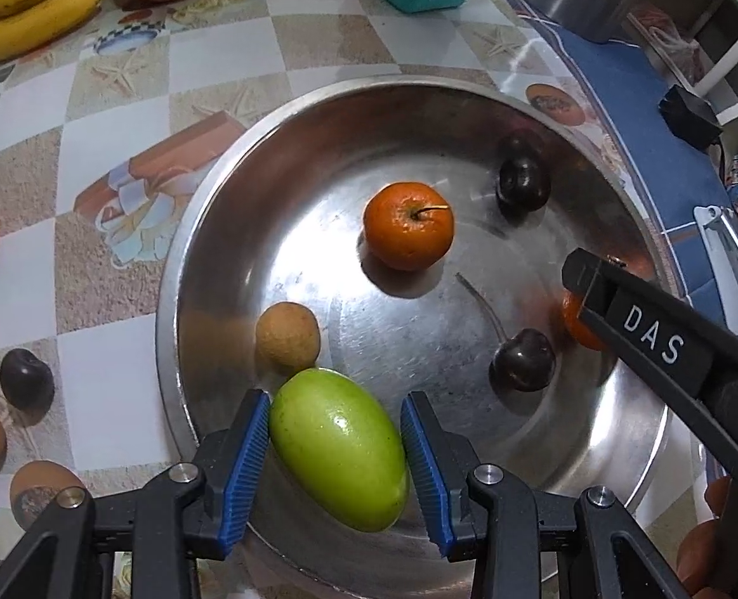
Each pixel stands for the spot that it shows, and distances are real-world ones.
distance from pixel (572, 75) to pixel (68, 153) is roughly 354 millimetres
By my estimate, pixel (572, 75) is 244 millimetres from the camera.
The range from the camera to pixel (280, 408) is 109 millimetres.
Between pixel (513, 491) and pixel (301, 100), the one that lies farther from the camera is pixel (301, 100).
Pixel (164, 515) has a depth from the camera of 58 millimetres.
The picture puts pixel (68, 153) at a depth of 152 millimetres.
